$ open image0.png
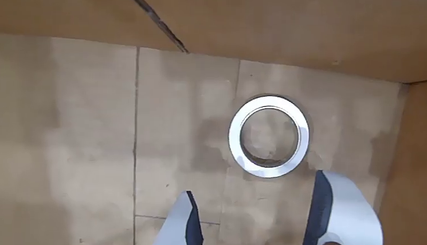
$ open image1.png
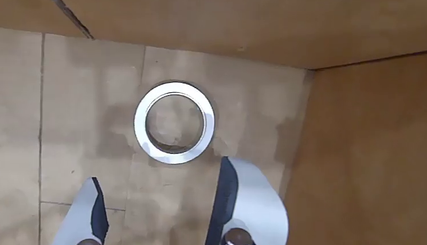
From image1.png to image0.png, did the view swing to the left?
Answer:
Yes
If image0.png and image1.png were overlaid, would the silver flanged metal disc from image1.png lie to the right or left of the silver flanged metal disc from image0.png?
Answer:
Left
